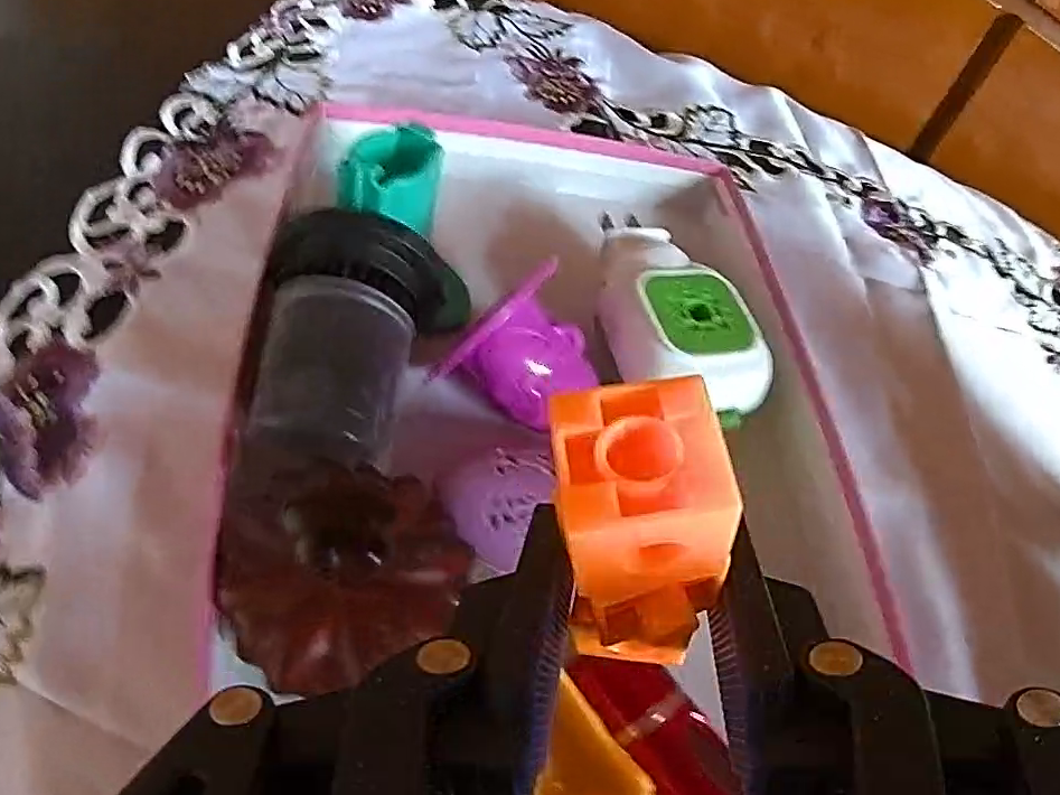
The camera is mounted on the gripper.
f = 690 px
Would cropping away the right half of the photo leave the part of the pink-rimmed tray seen at <819, 414> in it? -> no
Sweeping the gripper from the image's right edge toward its left edge, which object does it meet first, the orange toy block seen at <646, 493> or the teal cup? -> the orange toy block
If a vertical line swept across the image from left to right, which would it hit last: the teal cup or the orange toy block seen at <646, 493>? -> the orange toy block
Would the right arm have the shorter reach to the dark jar, if arms stood at the photo's left and right edges? -> no
If the lens is focused on the dark jar, should I tell the photographer to turn the focus nearer or farther to sharpen the orange toy block seen at <646, 493>? -> nearer
In a depth visualization where nearer surfaces are drawn brighter, which would appear darker, the orange toy block seen at <646, 493> or the dark jar? -> the dark jar
